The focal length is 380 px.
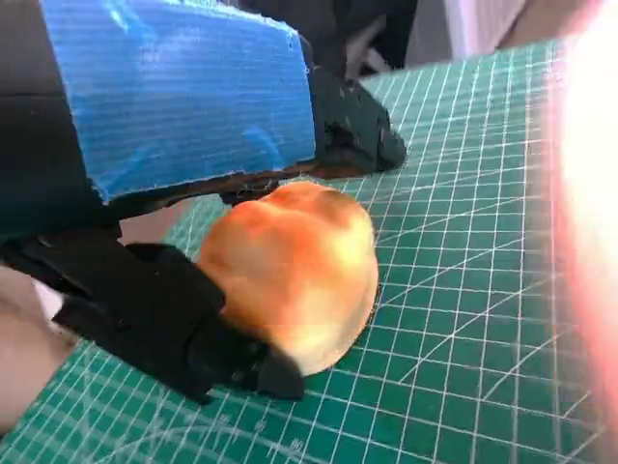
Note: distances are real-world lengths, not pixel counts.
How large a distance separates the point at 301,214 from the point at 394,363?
0.061 m

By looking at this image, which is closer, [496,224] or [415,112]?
[496,224]

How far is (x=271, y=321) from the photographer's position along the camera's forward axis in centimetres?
10.9

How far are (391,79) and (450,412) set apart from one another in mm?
247

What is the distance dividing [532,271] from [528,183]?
0.161 feet

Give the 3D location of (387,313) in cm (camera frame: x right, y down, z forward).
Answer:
(3.1, 3.0, 14.5)

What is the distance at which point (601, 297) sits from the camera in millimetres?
119

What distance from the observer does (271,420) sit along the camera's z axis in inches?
5.21

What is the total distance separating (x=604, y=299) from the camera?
0.119 m

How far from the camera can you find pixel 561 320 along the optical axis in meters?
0.119

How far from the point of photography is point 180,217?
25.9cm

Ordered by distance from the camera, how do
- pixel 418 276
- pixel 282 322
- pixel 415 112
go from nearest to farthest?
pixel 282 322 → pixel 418 276 → pixel 415 112

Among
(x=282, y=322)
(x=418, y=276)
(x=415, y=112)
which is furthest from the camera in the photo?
(x=415, y=112)

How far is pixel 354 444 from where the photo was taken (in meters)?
0.117

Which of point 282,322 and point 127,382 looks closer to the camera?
point 282,322

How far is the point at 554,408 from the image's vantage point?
0.339 feet

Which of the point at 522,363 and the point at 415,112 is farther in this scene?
the point at 415,112

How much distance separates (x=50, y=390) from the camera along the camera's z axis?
0.614 feet

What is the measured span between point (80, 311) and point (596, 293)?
5.71 inches

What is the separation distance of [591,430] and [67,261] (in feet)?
0.421

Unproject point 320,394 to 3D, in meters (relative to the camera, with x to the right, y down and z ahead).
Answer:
(0.004, 0.056, 0.132)

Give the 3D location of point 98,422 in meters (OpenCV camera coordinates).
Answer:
(-0.090, 0.081, 0.161)

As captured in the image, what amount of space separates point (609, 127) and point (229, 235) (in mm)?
176
